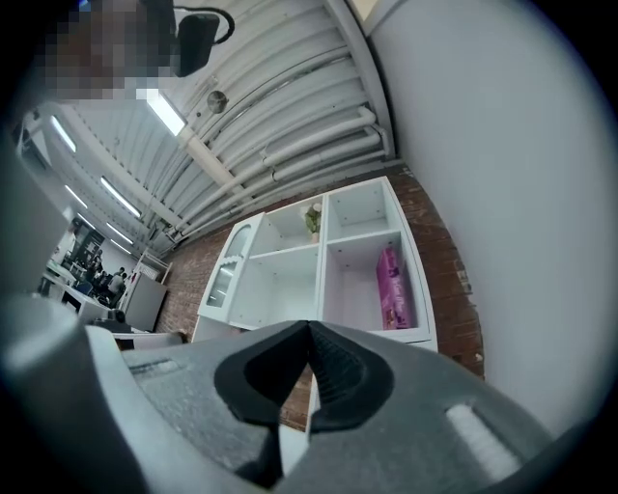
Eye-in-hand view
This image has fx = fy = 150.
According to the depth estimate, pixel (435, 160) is 0.60 m from the camera.
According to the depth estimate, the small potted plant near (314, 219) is 0.73 m from the camera.
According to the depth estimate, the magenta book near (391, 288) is 0.37 m from the camera.
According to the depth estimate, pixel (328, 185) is 1.42 m from the camera.
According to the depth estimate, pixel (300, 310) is 0.70 m from the camera.
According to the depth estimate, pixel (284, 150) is 1.16 m from the camera.
